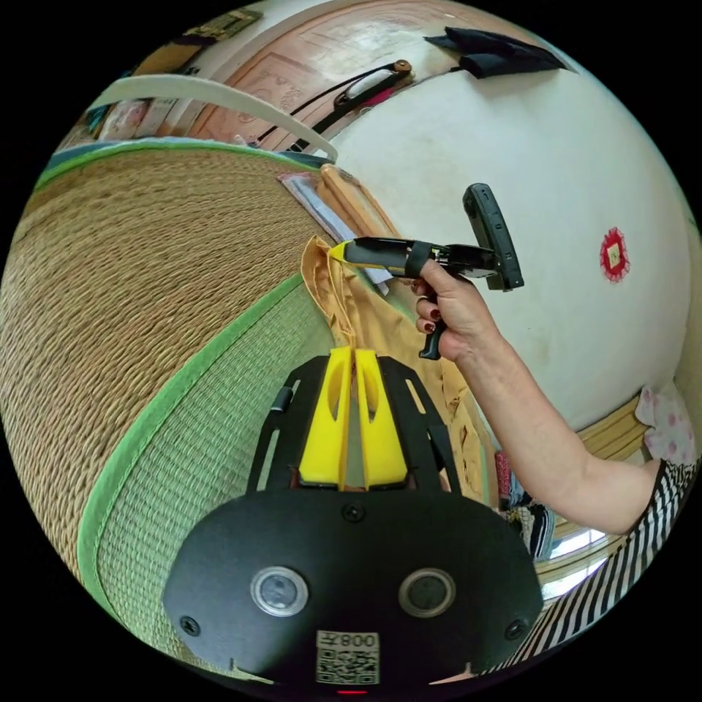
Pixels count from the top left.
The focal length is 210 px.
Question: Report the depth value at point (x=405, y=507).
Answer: 47 millimeters.

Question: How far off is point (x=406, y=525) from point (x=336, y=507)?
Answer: 20 millimeters.

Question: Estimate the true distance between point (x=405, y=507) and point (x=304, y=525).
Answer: 28 millimeters.

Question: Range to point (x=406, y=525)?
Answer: 43 millimeters.

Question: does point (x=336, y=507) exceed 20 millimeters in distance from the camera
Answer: Yep.

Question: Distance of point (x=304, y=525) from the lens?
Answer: 43 millimeters.

